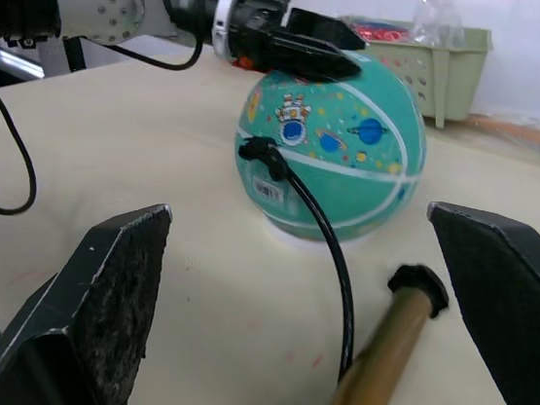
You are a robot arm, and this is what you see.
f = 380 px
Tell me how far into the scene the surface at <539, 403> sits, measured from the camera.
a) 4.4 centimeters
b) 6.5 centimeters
b
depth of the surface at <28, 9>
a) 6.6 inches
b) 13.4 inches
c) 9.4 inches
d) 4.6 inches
c
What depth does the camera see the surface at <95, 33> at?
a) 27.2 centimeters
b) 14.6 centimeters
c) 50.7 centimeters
a
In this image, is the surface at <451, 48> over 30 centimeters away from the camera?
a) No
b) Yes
b
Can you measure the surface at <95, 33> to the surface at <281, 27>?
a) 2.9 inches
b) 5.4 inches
b
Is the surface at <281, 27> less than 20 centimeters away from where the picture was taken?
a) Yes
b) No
b
